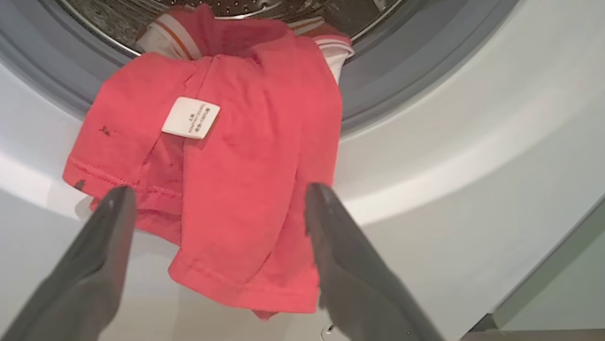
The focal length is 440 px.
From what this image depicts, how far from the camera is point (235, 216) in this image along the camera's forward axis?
0.272 metres

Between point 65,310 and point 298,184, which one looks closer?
point 65,310

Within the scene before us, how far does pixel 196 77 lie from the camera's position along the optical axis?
0.903 ft

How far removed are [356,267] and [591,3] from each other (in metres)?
0.261

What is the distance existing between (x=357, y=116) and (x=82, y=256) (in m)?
0.236

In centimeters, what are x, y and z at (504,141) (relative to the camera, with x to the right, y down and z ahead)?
(13.5, -2.1, 31.7)

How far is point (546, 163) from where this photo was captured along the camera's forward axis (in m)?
0.326

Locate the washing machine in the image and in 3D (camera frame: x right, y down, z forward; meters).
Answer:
(509, 131), at (0.137, -0.027, 0.314)

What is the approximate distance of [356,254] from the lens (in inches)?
3.37

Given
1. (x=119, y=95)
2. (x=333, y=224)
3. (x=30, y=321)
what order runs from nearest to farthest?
(x=30, y=321) → (x=333, y=224) → (x=119, y=95)

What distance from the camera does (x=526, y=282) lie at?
0.484 metres

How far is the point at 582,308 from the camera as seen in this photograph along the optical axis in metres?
0.519

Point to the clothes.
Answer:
(253, 141)

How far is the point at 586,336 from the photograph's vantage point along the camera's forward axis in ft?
2.202

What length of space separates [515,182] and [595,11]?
0.122 m

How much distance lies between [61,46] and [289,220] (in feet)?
0.611

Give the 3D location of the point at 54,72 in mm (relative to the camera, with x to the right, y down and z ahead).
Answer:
(-150, -60, 242)

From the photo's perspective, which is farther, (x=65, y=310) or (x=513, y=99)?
(x=513, y=99)

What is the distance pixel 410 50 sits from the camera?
0.909 feet
